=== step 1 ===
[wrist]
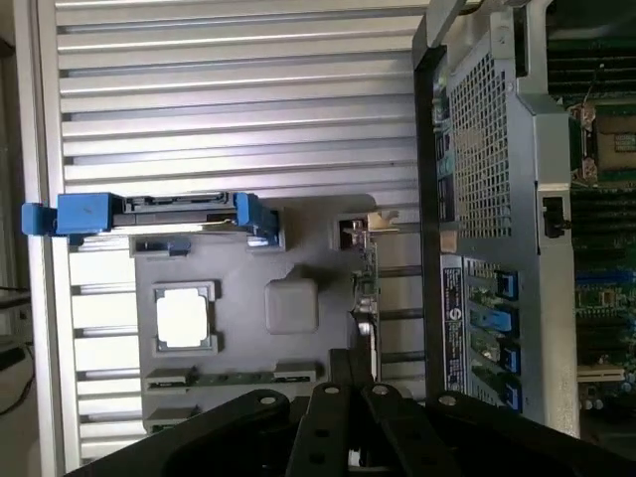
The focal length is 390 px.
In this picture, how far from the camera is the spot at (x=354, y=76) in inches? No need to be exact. Looking through the camera, the spot at (x=354, y=76) is about 14 inches away.
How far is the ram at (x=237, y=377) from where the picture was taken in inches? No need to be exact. From where the picture was taken, the ram at (x=237, y=377) is about 14 inches away.
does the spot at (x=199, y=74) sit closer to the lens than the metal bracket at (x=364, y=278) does nope
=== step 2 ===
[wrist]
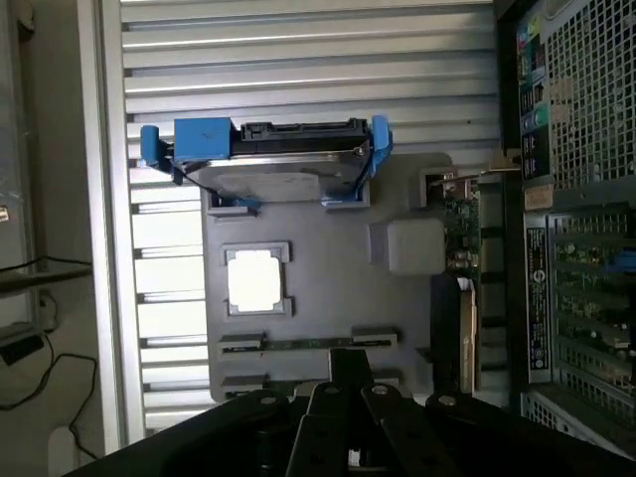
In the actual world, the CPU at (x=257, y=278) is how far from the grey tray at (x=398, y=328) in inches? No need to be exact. The Euclidean distance from the CPU at (x=257, y=278) to the grey tray at (x=398, y=328) measures 5 inches.
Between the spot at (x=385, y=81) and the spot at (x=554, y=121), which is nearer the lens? Weighing the spot at (x=554, y=121) against the spot at (x=385, y=81) for camera distance, the nearer is the spot at (x=554, y=121).
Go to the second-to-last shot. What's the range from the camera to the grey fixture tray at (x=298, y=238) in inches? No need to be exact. Along the camera's viewing axis, the grey fixture tray at (x=298, y=238) is 14 inches out.
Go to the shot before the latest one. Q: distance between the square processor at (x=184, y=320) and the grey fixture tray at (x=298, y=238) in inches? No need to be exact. Going straight from the square processor at (x=184, y=320) to the grey fixture tray at (x=298, y=238) covers 5 inches.
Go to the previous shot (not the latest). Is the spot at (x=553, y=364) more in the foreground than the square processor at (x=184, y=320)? yep
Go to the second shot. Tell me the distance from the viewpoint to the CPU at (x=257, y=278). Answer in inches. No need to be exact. The CPU at (x=257, y=278) sits 13 inches from the camera.
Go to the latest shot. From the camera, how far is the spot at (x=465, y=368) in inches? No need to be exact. From where the picture was taken, the spot at (x=465, y=368) is about 10 inches away.
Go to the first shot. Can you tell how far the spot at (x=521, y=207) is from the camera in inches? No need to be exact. The spot at (x=521, y=207) is at a depth of 8 inches.
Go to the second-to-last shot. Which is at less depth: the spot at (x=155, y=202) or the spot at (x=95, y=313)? For the spot at (x=155, y=202) versus the spot at (x=95, y=313), closer to the camera is the spot at (x=155, y=202).
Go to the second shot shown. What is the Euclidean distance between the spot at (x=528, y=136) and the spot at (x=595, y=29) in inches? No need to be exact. The spot at (x=595, y=29) lies at a distance from the spot at (x=528, y=136) of about 4 inches.
